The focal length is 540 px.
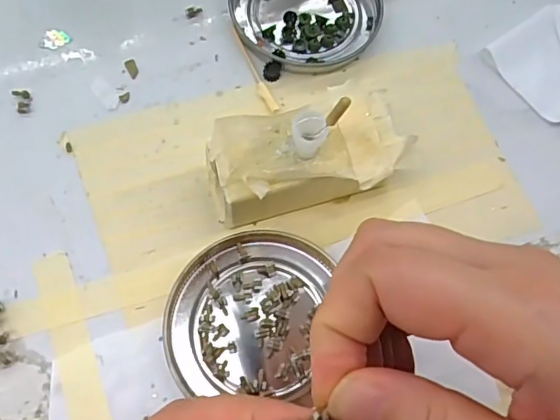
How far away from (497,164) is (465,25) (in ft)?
0.277

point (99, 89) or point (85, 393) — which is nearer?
point (85, 393)

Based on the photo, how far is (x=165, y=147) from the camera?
258mm

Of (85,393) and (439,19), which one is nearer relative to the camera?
(85,393)

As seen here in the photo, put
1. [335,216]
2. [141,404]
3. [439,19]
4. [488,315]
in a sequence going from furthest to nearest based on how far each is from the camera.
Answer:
[439,19], [335,216], [141,404], [488,315]

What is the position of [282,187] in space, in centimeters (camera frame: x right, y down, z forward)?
(0.1, -0.9, 21.9)

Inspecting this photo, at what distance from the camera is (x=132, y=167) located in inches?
9.92

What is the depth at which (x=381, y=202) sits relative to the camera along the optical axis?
0.828ft

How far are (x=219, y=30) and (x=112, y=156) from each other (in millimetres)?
88

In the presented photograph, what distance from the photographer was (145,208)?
245mm

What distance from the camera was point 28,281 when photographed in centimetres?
23.2

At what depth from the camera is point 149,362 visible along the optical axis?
22.2 cm

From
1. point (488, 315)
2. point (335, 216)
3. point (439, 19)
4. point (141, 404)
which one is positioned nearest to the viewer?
point (488, 315)

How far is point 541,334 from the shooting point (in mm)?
120

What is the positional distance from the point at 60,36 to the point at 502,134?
0.760ft

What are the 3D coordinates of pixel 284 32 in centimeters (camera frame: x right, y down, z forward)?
(0.2, -9.3, 28.2)

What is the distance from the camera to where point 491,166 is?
264 mm

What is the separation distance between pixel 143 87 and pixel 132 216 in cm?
6.9

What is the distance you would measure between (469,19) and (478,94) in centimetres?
4.8

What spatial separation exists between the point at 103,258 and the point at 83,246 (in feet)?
0.036

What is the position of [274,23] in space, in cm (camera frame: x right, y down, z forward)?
(-0.3, -9.8, 28.2)

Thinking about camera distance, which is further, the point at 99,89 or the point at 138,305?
the point at 99,89

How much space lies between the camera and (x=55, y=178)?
0.248 metres
